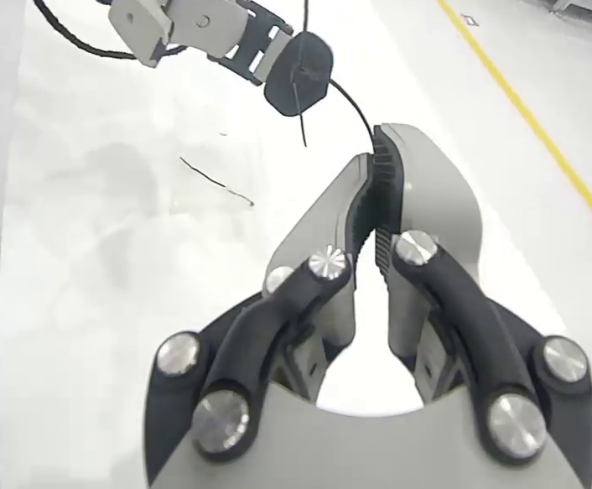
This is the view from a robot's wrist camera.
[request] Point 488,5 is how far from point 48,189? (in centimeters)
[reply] About 372.5cm.
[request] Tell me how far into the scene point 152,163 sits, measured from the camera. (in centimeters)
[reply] About 46.3cm.
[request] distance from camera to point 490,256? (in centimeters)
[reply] About 55.2cm.
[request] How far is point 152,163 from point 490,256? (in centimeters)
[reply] About 46.2cm.
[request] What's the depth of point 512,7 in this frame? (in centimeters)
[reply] About 307.0cm.
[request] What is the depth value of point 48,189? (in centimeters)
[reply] About 41.8cm.
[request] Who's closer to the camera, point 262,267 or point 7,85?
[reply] Point 262,267.
